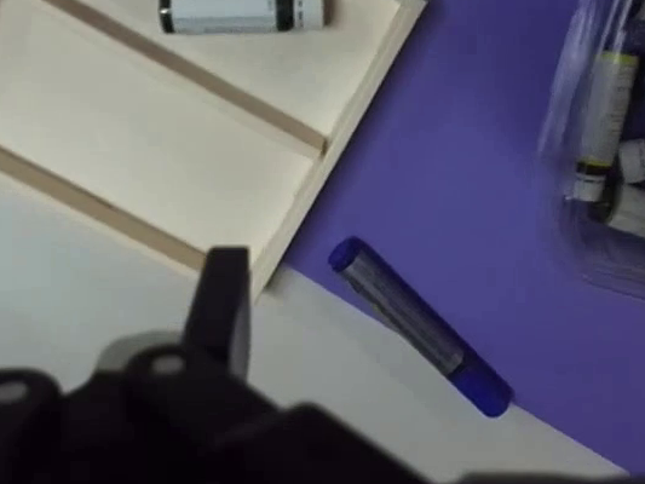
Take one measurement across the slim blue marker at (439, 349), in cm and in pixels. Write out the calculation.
True size ~ 13.2 cm
Endpoints: (336, 246), (502, 412)
Size in the image = sqrt((502 - 336)**2 + (412 - 246)**2) = 235 px
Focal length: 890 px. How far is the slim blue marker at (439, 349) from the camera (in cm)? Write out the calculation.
Depth = focal length * true size / size in the image = 890 * 13.2 / 235 = 50.0 cm
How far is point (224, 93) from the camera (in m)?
0.446
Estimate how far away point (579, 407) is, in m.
0.497
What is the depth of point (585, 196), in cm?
44.3
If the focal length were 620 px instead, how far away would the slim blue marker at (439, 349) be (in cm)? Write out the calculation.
Depth = focal length * true size / size in the image = 620 * 13.2 / 235 = 34.8 cm
